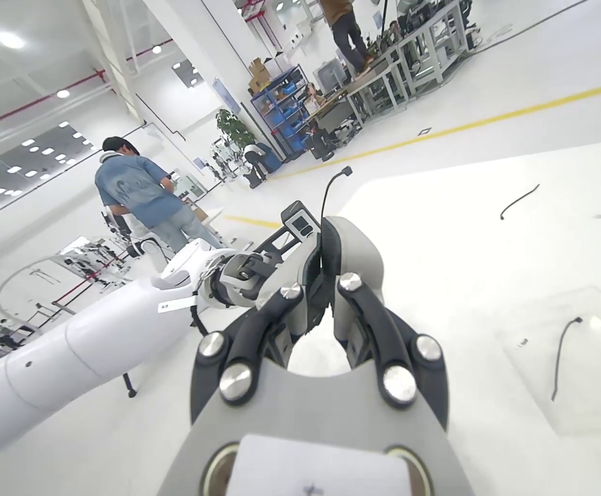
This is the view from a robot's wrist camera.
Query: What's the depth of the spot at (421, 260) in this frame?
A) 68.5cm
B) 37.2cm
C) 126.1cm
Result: B
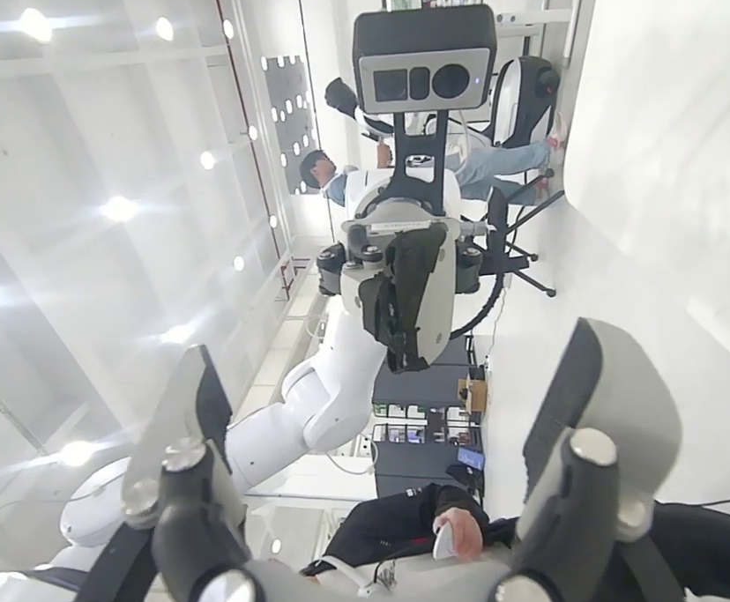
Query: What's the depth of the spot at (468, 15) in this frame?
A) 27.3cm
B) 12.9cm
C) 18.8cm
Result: C
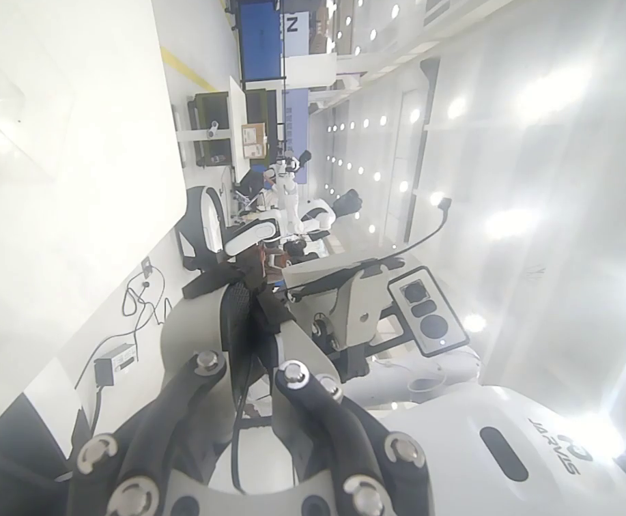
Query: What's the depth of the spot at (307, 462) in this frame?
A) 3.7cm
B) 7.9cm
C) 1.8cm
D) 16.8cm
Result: B
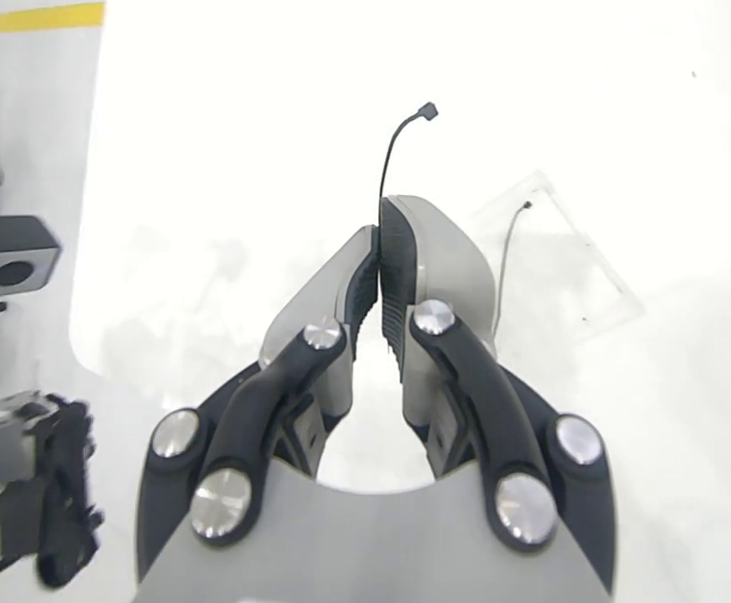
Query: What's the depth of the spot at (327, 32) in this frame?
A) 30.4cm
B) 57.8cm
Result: A
